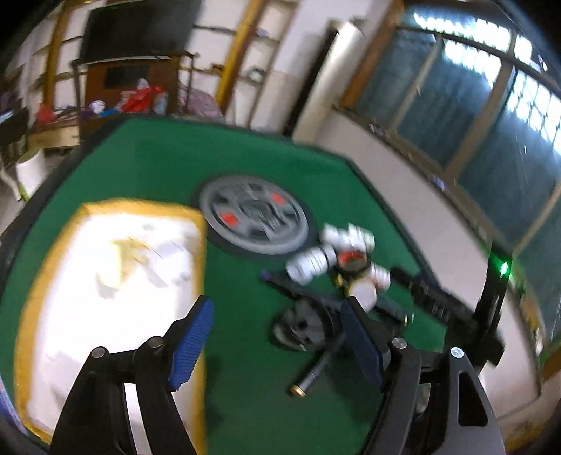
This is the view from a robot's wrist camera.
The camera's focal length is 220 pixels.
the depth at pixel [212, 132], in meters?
0.554 meters

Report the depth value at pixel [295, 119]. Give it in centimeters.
177.7 centimeters

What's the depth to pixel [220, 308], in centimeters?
23.0 centimeters

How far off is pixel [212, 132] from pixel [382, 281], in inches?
22.8 inches

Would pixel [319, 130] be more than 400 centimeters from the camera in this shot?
no

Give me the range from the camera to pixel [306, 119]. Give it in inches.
69.8 inches

